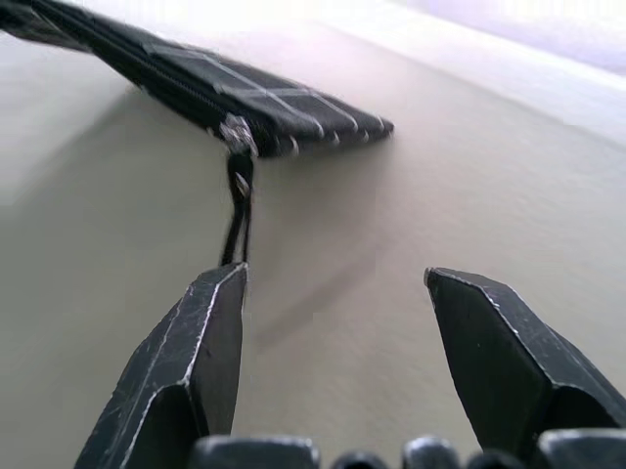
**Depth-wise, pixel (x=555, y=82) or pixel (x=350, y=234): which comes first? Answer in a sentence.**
Pixel (x=350, y=234) is closer to the camera.

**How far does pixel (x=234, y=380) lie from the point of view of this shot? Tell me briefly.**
75 mm from the camera.

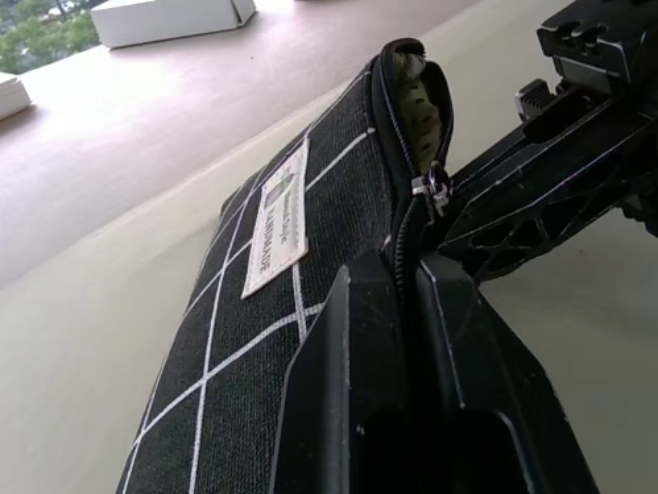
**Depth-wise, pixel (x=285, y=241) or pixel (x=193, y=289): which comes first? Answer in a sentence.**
Pixel (x=285, y=241) is closer to the camera.

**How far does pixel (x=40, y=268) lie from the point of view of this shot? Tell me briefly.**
234 mm from the camera.

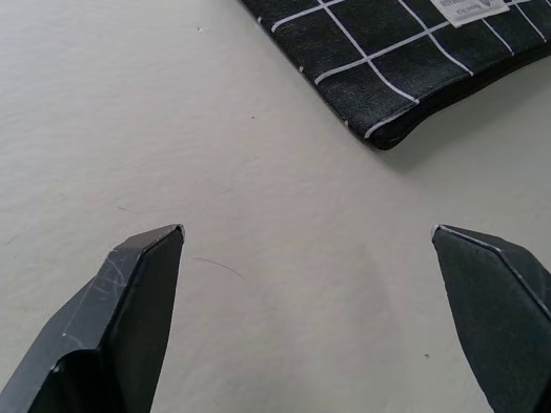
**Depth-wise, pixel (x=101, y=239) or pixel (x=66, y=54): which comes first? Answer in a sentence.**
Pixel (x=101, y=239) is closer to the camera.

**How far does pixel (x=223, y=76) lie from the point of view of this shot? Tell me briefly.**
171 mm from the camera.

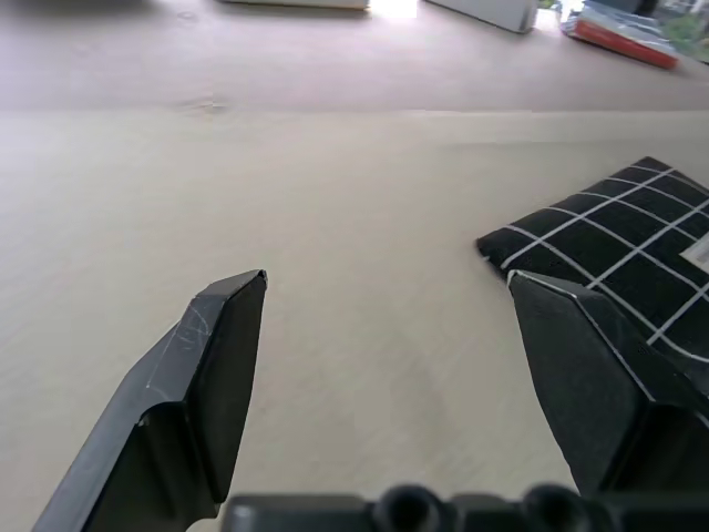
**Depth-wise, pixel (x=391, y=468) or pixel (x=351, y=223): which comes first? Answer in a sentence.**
Pixel (x=391, y=468) is closer to the camera.

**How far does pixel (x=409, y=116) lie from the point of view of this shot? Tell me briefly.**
319 mm from the camera.

